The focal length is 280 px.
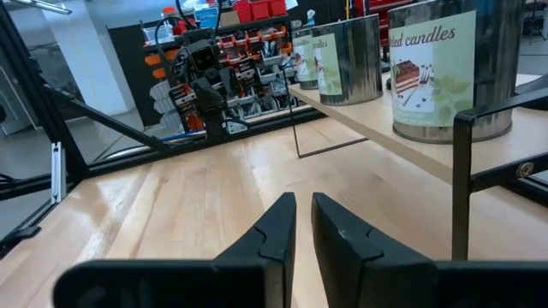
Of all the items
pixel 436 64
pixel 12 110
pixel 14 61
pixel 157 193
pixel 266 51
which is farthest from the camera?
pixel 12 110

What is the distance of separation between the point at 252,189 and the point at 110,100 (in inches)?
203.89

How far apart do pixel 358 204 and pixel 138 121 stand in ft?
16.816

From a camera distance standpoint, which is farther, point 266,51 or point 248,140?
point 266,51

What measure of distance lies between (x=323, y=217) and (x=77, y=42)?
18.558 ft

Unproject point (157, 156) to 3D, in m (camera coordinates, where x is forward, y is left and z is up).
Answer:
(0.734, 0.320, -0.001)

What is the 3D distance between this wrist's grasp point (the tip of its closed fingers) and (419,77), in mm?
125

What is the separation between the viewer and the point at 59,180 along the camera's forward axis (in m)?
0.637

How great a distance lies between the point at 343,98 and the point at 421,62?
0.144 m

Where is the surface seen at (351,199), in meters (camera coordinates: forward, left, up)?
(0.399, -0.107, -0.064)

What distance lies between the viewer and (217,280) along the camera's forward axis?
0.035m

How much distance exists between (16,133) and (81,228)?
18.438ft

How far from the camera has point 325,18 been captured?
15.619ft

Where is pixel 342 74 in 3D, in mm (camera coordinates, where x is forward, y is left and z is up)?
(304, -71, 89)

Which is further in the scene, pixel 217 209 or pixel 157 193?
pixel 157 193

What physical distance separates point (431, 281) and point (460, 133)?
0.132 m

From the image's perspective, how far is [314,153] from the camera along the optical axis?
57.2cm

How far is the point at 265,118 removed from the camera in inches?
32.67

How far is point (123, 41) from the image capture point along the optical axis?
4.093 m

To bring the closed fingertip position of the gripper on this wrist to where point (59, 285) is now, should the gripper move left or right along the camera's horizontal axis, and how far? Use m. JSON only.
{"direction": "left", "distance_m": 0.039}

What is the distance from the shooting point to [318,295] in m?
0.268

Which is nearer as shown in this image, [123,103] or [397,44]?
[397,44]

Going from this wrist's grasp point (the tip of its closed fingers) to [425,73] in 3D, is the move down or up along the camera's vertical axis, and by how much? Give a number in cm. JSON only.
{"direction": "up", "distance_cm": 7.0}

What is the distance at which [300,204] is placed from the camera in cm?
41.4

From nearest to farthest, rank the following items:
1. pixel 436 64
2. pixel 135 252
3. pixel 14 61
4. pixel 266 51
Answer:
pixel 436 64 < pixel 135 252 < pixel 14 61 < pixel 266 51

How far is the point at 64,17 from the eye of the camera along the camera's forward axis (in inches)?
167.63

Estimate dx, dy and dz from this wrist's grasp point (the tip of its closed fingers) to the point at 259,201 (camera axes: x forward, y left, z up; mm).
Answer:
(335, 39, -55)
